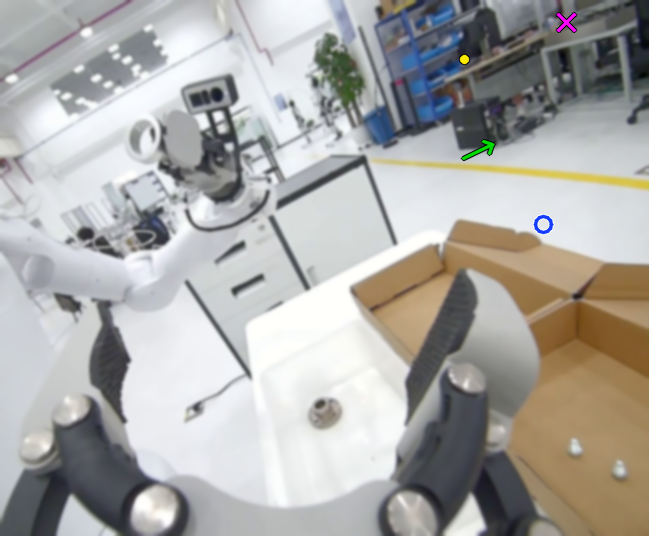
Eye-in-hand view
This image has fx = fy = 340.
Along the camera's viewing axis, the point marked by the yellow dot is 4.13 m out.
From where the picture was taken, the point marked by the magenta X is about 3.62 m away.
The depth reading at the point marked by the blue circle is 2.10 m.
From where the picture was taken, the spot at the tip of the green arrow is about 3.61 m away.
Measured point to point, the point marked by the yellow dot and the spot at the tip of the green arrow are 1.29 m apart.
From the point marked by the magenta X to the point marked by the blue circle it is 3.00 m.
